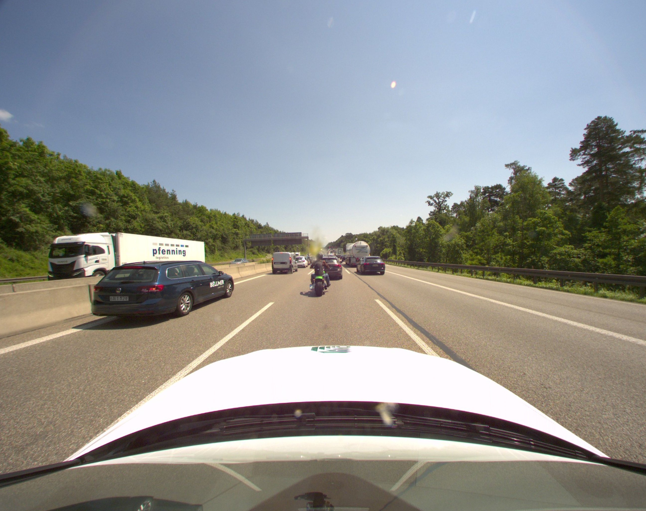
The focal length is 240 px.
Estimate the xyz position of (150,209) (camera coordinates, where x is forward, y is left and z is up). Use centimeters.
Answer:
(4821, 3522, 873)

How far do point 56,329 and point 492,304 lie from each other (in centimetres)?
1092

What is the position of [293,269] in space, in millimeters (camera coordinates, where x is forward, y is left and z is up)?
(22218, 3076, -1362)

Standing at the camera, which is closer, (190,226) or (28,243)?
(28,243)

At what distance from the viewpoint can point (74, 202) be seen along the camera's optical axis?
112 feet

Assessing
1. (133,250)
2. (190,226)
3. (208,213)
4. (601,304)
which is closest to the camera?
(601,304)

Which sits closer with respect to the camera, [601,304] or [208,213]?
[601,304]

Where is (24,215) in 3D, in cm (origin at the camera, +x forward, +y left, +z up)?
(2760, 3457, 430)

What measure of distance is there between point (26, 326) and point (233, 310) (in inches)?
160

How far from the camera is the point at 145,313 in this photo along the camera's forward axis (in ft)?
17.2

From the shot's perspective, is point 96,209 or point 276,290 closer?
point 276,290

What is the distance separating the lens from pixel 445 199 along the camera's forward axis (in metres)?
68.5

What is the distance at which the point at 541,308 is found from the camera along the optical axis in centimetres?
658

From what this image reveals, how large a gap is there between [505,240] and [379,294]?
34795 millimetres

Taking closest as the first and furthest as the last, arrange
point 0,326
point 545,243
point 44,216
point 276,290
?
point 0,326 → point 276,290 → point 545,243 → point 44,216

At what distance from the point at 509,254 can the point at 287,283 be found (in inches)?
1130

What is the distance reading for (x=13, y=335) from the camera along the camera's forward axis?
4.83 meters

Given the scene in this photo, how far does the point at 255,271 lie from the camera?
20.7 metres

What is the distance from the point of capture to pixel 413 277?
16185 mm

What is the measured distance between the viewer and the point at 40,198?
29506 millimetres

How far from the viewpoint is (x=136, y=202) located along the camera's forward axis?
45628 mm

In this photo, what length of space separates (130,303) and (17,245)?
39945 millimetres

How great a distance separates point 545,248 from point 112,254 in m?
41.7
